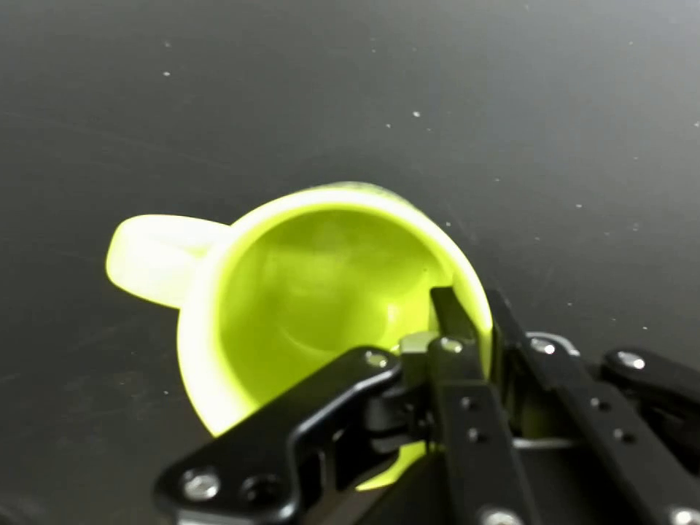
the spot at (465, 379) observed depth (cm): 10.8
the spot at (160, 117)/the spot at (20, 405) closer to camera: spot at (160, 117)
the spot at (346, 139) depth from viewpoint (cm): 26.8
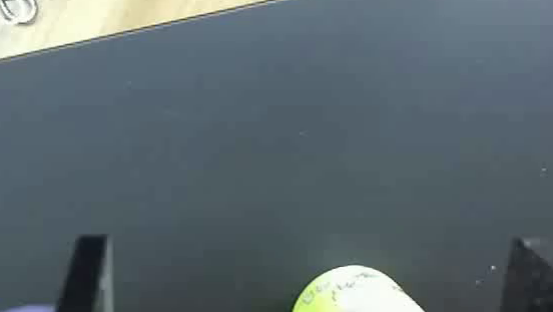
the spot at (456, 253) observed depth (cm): 53.0
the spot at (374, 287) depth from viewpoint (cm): 48.1
